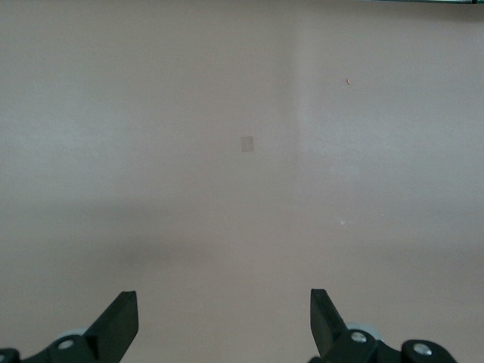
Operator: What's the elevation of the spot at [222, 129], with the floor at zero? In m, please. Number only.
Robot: 0.000
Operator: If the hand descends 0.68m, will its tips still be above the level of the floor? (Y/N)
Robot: N
